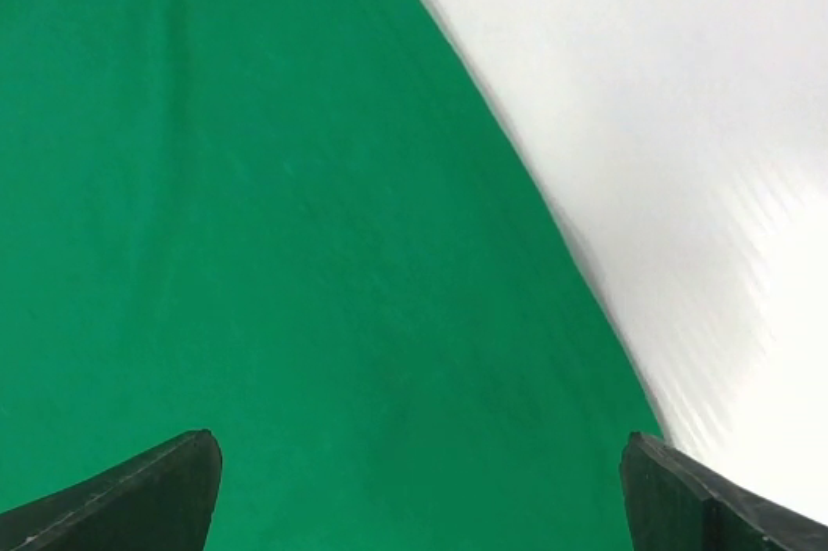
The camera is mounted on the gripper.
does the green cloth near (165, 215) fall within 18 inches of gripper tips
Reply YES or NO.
YES
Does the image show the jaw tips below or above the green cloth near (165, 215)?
below
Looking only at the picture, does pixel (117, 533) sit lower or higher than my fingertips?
lower
